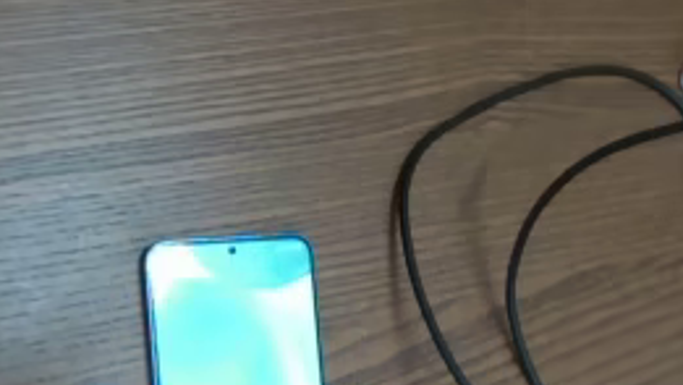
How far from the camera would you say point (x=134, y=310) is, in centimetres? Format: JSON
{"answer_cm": 34.2}
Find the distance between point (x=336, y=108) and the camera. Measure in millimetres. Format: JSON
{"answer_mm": 400}
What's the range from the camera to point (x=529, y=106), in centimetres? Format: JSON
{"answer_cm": 45.3}
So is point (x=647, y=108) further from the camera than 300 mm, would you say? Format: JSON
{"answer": true}
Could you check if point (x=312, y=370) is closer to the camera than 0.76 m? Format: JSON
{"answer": true}
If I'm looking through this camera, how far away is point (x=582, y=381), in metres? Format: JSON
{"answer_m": 0.445}
